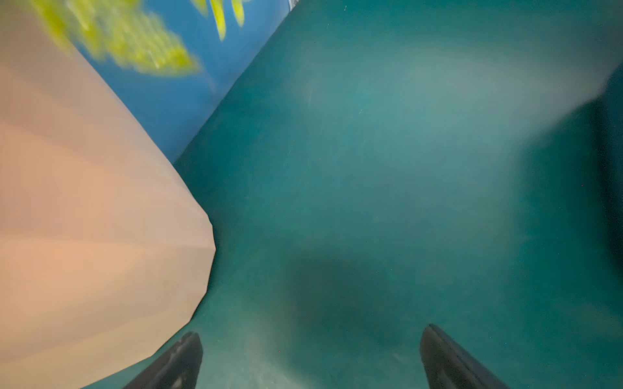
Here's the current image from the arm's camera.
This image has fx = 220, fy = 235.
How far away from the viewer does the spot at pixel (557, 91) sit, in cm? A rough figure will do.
22
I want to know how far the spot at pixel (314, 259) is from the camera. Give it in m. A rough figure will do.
0.19
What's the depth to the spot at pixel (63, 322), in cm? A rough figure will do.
10
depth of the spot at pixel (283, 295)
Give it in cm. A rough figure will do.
18
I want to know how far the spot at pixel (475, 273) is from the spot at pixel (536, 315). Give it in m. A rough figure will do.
0.04
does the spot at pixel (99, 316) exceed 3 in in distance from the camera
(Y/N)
Y
